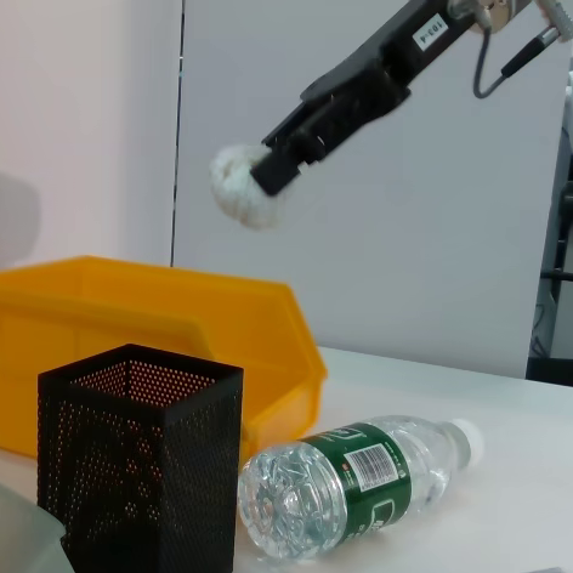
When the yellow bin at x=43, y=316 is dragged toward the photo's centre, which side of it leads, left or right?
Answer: right
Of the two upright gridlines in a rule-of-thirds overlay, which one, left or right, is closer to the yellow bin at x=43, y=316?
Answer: left
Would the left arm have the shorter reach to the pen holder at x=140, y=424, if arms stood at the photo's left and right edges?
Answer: yes
